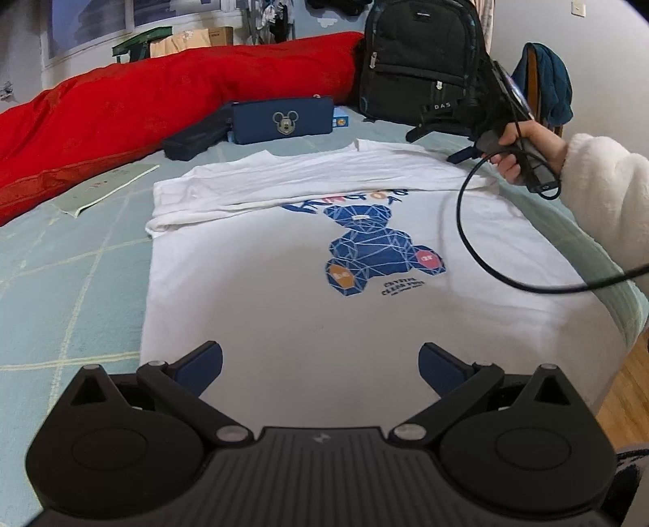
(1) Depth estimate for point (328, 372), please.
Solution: 0.173 m
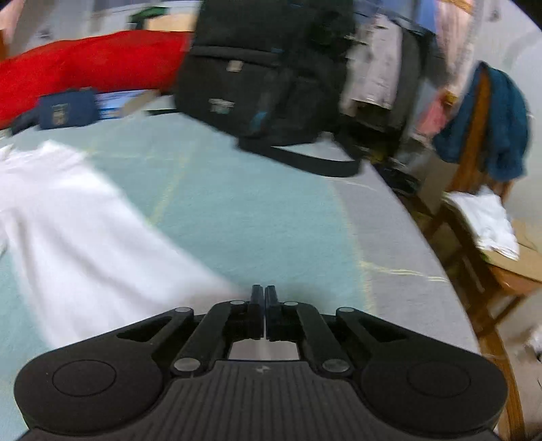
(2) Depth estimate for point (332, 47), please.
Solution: 0.306 m
